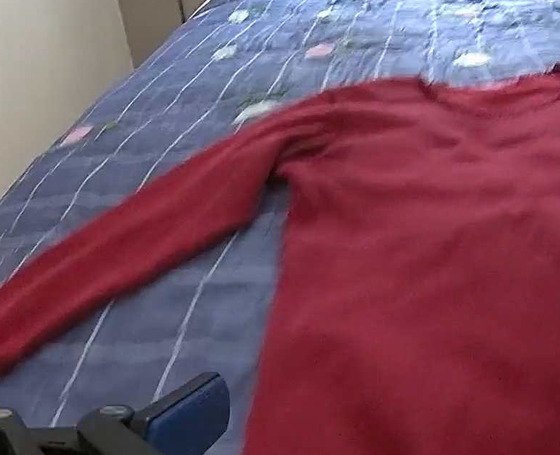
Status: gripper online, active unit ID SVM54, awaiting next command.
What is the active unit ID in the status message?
The active unit ID is SVM54.
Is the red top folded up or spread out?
The red top is spread out flat with its sleeve extended.
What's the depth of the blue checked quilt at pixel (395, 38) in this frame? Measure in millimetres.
769 mm
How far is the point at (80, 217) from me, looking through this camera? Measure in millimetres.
490 mm
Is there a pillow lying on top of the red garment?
No, there is no pillow on top of the red garment.
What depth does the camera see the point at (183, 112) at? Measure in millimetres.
645 mm
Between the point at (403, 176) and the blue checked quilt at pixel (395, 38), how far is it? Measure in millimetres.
426 mm
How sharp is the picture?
Slightly soft and blurry
